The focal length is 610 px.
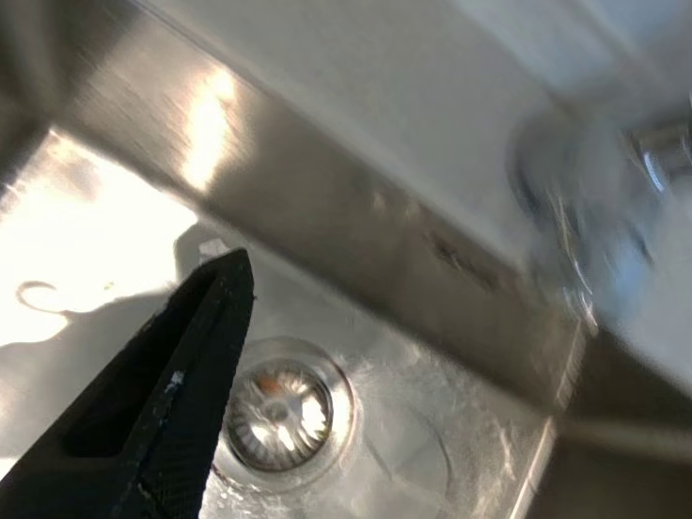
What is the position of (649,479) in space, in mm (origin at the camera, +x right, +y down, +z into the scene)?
(223, 162, 417)

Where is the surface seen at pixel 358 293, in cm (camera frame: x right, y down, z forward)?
(1.1, 2.7, 47.2)

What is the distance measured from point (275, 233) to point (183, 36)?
0.620 feet

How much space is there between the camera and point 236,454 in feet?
1.501

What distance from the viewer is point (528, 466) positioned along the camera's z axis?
52.7 cm

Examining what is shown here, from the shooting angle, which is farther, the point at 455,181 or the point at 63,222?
the point at 63,222

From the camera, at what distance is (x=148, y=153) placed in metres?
0.409

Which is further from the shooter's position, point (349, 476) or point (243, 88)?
point (349, 476)

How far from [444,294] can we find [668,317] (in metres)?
0.142

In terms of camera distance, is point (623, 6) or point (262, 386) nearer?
point (623, 6)

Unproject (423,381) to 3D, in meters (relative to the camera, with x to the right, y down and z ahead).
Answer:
(0.066, 0.104, 0.515)

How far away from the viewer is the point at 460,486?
1.681 feet

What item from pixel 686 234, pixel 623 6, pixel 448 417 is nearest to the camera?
pixel 623 6

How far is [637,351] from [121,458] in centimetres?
33.5

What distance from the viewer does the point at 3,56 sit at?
329 mm

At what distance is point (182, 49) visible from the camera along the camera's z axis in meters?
0.271

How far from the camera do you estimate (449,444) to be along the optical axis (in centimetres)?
51.6

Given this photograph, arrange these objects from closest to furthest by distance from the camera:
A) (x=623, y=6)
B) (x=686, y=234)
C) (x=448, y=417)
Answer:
1. (x=623, y=6)
2. (x=686, y=234)
3. (x=448, y=417)

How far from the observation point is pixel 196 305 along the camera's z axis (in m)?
0.105

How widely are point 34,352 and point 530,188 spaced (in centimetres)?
32.6

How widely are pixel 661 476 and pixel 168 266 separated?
0.385 meters

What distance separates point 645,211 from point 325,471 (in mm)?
340

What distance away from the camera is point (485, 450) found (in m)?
0.524
